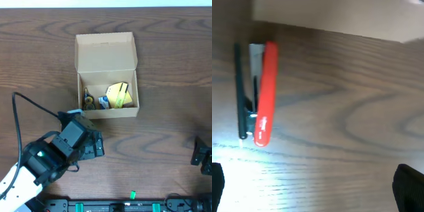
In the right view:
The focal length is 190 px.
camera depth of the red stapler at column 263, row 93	18 cm.
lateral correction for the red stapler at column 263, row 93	Left: 4 cm.
